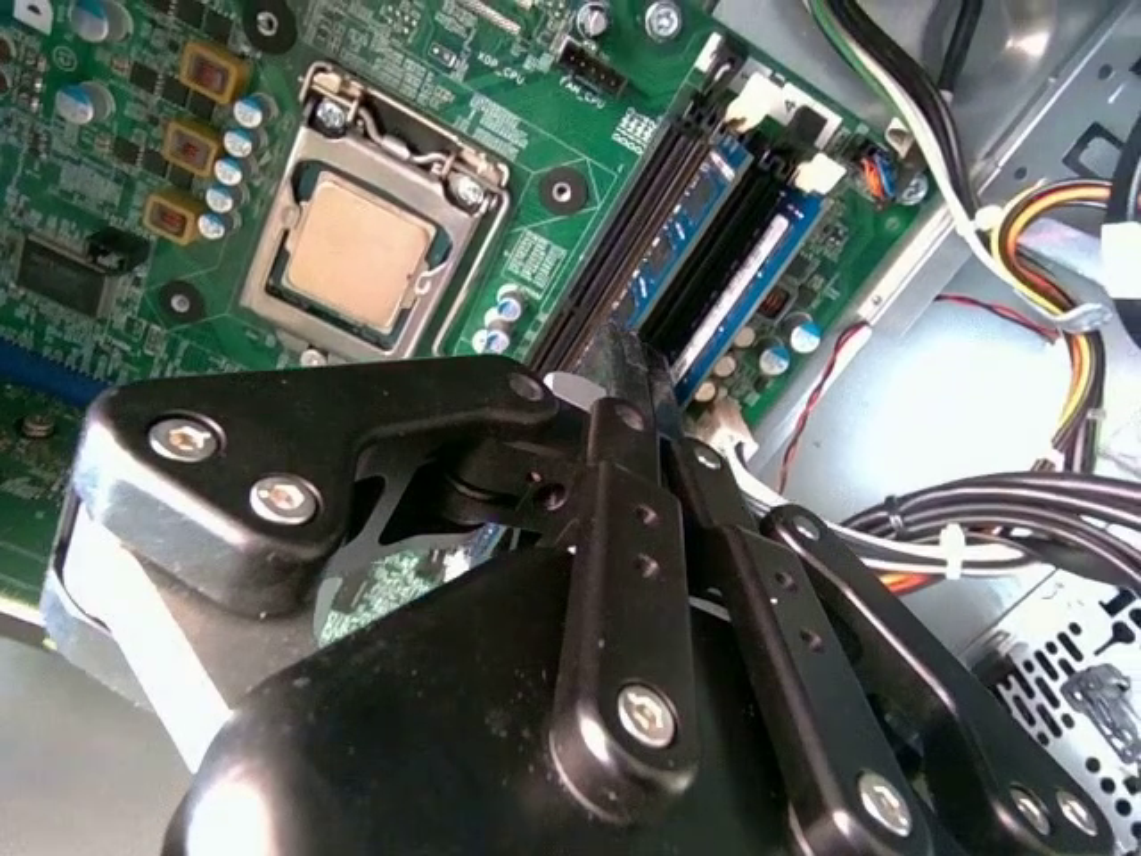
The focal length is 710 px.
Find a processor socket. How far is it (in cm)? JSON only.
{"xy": [385, 218], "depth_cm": 17.1}
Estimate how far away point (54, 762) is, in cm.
19.8
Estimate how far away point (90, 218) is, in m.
0.17
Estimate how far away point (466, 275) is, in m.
0.18
